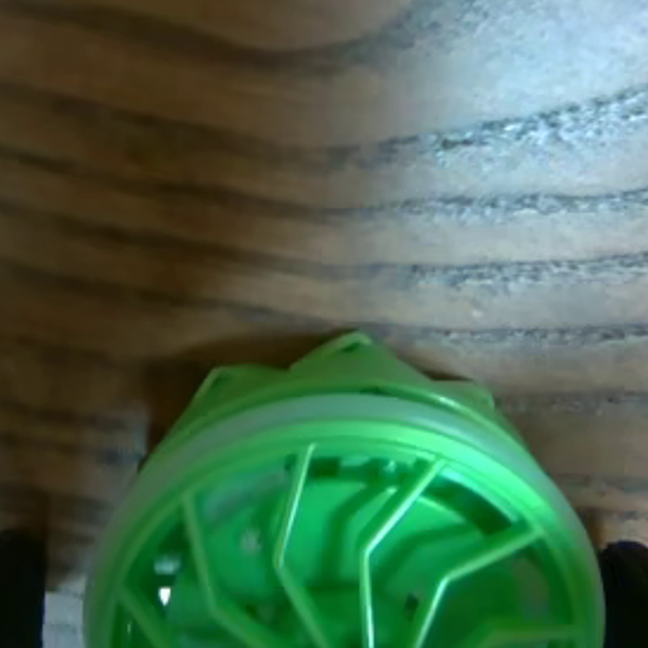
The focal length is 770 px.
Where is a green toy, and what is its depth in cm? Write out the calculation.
Position in the image: (346, 575)
Opposite edges: (112, 526), (580, 526)
Size in pixels = 580 − 112 = 468 px
Physical size ≈ 4.4 cm
Distance = focal length × physical size / size in pixels = 770 × 4.4 / 468 = 7.2 cm
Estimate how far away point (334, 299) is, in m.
0.091
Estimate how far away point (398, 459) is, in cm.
7.1
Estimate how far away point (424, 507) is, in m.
0.072
